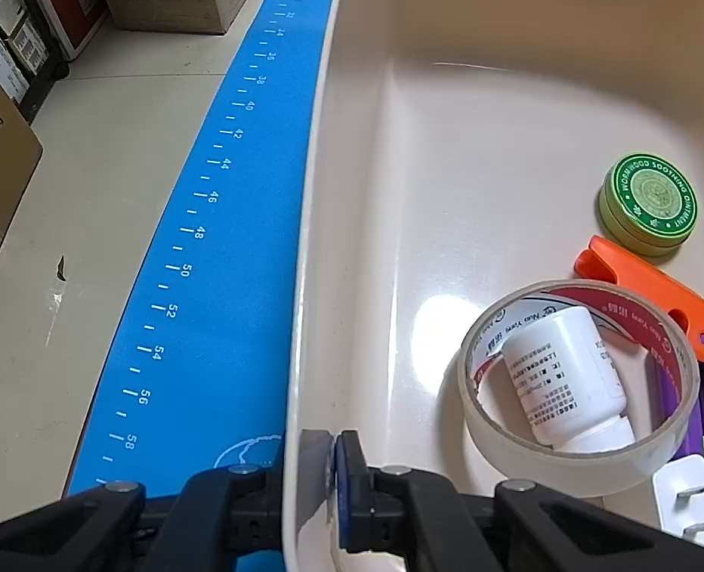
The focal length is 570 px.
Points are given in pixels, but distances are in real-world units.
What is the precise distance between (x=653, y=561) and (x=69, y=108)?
106.1 centimetres

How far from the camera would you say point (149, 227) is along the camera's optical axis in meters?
0.79

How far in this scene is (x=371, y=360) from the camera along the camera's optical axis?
21.5 centimetres

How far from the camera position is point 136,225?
31.07 inches

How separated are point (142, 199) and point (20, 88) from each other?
35.1 centimetres

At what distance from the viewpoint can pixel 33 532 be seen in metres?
0.07

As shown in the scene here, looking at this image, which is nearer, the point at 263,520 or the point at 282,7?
the point at 263,520

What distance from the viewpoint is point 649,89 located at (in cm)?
27.7

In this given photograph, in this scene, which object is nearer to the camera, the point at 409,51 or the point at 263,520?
the point at 263,520

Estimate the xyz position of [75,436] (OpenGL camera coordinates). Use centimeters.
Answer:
(-35.9, -19.4, -65.3)

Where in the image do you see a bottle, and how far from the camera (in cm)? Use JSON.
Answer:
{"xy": [562, 379], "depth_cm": 18.2}

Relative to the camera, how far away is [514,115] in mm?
278

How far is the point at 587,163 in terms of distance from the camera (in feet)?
0.87

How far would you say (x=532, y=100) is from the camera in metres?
0.28

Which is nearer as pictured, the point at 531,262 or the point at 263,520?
the point at 263,520

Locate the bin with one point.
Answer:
[313,238]

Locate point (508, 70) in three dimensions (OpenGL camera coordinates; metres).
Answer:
(0.087, 0.119, -0.288)

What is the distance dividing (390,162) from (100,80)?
2.890ft

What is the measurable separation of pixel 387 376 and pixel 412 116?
0.445 ft
